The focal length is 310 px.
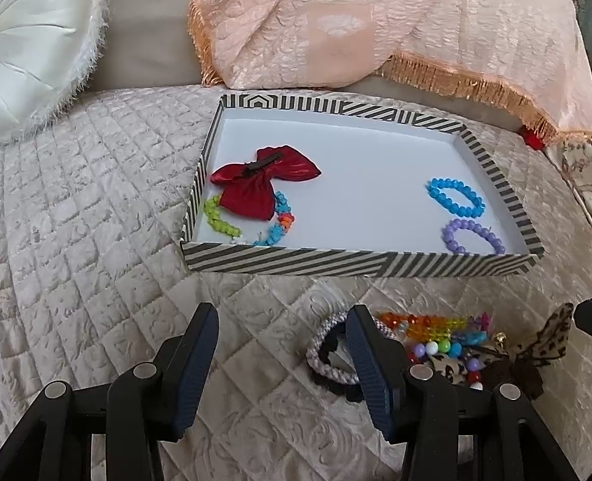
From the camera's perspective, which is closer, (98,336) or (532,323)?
(98,336)

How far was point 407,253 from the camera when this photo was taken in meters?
0.218

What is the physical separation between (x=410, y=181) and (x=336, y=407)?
24.7 cm

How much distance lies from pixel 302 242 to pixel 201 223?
8.6 centimetres

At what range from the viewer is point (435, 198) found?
1.036ft

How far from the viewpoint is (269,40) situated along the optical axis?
1.324 ft

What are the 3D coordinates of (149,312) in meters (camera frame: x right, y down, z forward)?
(-0.104, 0.052, 0.203)

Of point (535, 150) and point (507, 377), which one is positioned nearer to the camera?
point (507, 377)

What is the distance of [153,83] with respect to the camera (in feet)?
1.558

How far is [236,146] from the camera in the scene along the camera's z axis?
0.332m

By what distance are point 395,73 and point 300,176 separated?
29.2cm

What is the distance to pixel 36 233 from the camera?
0.763 ft

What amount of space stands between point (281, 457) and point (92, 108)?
1.689ft

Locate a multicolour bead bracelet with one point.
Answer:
(279, 225)

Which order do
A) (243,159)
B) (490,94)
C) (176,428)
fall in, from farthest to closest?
(490,94) > (243,159) > (176,428)

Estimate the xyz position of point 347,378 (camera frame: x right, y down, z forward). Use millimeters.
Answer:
(31, 80, 170)

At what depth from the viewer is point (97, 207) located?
0.865 feet

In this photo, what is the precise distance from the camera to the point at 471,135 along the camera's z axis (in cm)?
36.2
